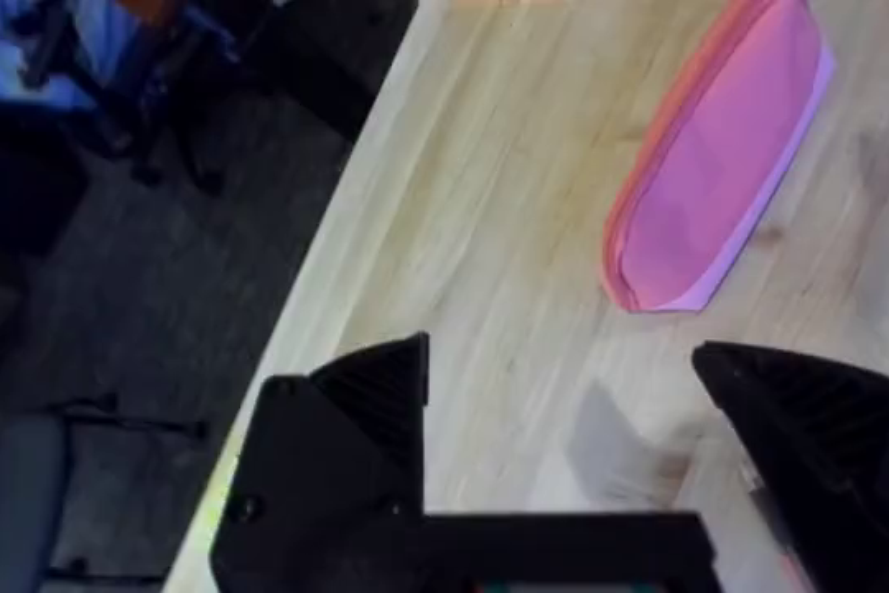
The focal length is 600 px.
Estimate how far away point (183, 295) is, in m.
2.147
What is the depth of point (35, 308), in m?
2.645
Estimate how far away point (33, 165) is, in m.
2.516
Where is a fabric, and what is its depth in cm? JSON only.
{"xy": [740, 104], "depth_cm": 37.1}
